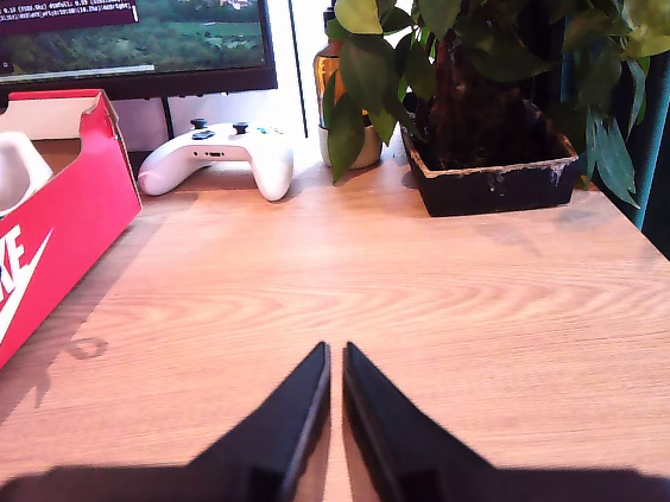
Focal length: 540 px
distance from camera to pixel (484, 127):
49.0 cm
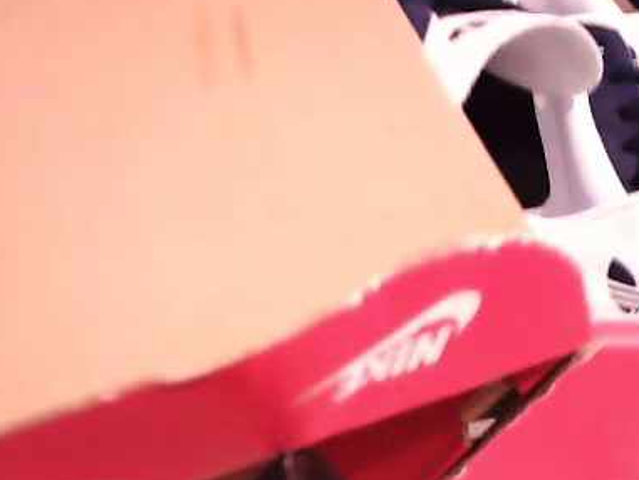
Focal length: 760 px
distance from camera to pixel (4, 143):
20.4 cm
